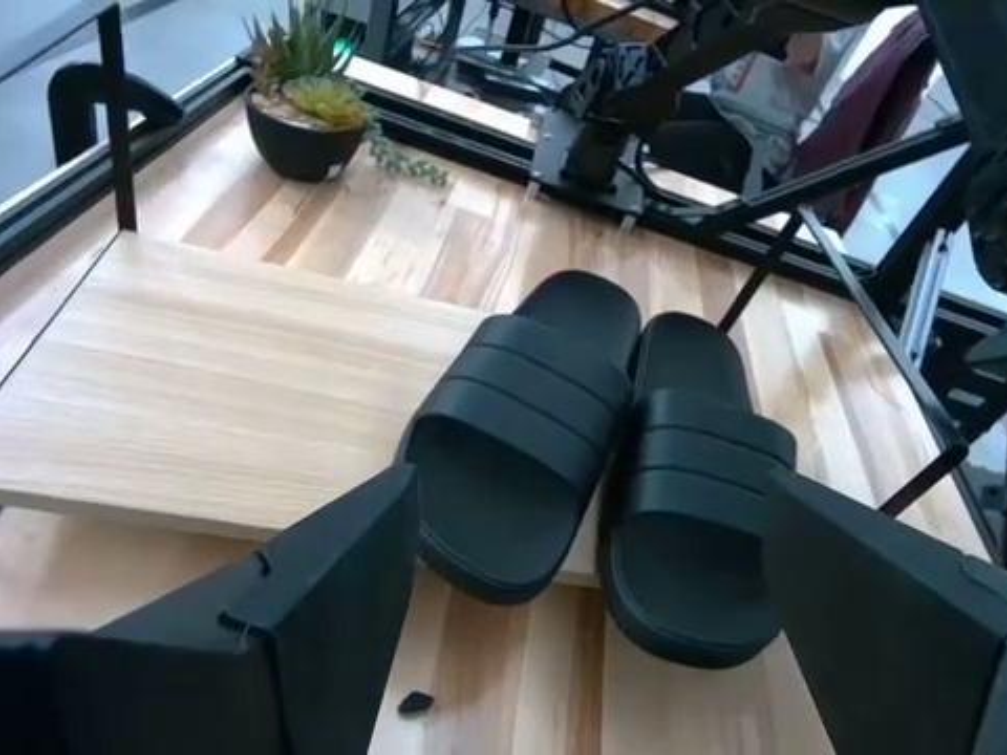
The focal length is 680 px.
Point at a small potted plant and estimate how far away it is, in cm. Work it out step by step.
Position in the image: (309, 114)
Opposite edges: (262, 157), (360, 92)
Size in pixels = sqrt((360 - 262)^2 + (157 - 92)^2) = 118 px
Physical size: about 10.3 cm
Depth = focal length * physical size / size in pixels = 680 * 10.3 / 118 = 59.4 cm
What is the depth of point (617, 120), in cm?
68.7
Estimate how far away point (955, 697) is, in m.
0.063
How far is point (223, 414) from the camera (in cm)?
35.0
